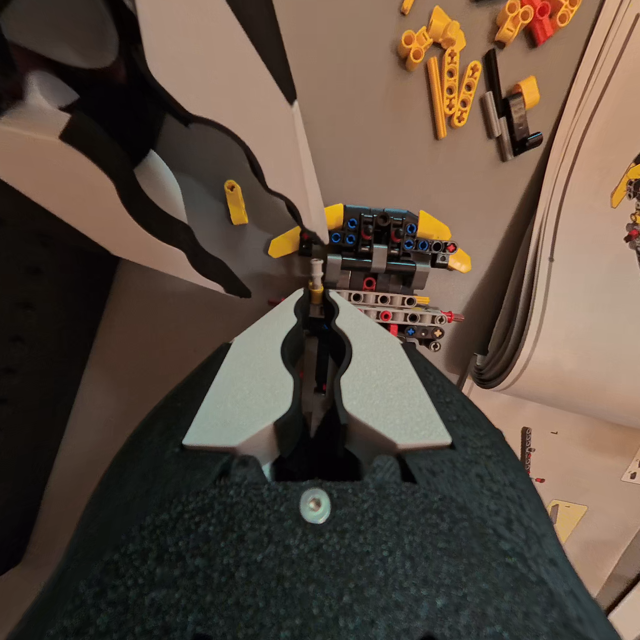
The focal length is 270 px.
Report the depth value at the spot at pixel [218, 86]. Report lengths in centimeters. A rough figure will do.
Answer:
7 centimeters
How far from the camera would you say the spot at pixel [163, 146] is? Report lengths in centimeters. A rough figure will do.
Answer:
15 centimeters
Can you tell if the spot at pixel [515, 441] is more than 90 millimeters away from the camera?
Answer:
yes
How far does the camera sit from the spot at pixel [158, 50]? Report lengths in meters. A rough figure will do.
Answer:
0.07 meters
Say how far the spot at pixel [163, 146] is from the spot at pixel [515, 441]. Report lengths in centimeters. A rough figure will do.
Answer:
30 centimeters
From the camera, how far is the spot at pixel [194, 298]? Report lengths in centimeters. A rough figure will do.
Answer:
17 centimeters
